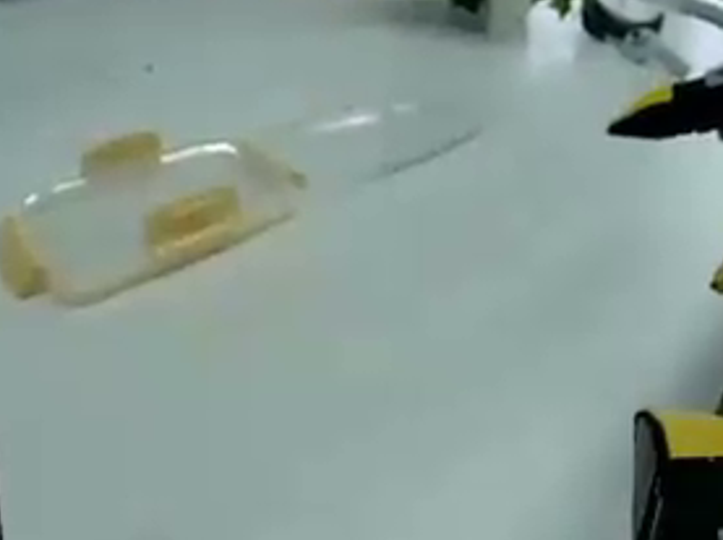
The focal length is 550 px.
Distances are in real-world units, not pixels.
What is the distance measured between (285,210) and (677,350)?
25.8 centimetres

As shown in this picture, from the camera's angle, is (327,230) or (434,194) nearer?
(327,230)

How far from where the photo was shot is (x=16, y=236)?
0.277m

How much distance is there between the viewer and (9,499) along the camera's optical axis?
0.173 m

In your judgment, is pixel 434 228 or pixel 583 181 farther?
pixel 583 181

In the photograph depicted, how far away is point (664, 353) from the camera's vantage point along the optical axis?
28.2cm

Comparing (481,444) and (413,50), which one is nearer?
(481,444)

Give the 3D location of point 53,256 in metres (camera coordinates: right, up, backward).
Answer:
(-0.175, 0.002, -0.284)

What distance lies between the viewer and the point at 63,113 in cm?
43.2

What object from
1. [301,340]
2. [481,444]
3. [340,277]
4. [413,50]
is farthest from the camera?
[413,50]

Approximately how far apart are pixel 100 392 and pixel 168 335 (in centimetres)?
4.7

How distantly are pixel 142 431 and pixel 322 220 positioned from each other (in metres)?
0.184

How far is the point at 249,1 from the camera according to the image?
33.30 inches

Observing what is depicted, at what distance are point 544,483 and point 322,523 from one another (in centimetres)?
9.3

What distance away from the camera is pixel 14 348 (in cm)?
23.1

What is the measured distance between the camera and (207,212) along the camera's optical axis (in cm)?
29.8

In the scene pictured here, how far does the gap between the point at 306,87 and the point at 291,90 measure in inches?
0.86

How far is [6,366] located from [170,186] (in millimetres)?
178

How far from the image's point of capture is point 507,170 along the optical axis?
438mm

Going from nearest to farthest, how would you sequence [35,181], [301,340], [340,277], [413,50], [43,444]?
[43,444] < [301,340] < [340,277] < [35,181] < [413,50]

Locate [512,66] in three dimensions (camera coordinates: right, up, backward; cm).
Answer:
(20.8, 26.5, -68.9)

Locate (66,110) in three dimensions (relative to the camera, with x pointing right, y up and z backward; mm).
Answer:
(-267, 137, -435)

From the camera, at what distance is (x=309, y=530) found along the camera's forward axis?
19.2cm
